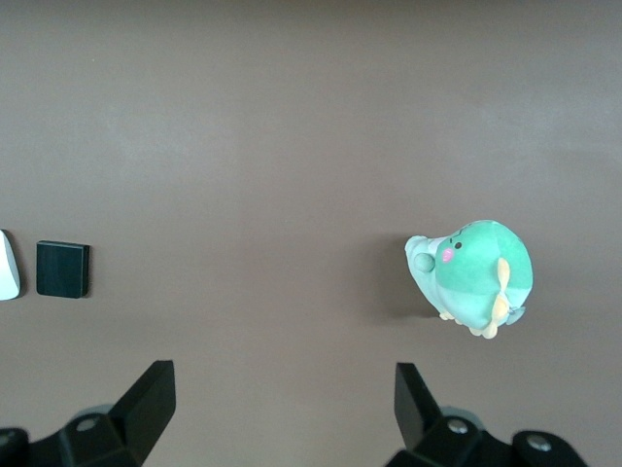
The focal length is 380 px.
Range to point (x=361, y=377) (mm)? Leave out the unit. 600
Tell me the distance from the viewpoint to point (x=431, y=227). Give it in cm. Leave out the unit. 57.2
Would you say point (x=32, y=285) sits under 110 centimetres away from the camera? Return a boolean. True
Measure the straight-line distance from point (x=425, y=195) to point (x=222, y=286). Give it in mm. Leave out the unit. 342
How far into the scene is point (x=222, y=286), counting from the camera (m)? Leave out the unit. 0.587
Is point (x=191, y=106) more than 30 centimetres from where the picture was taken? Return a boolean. True
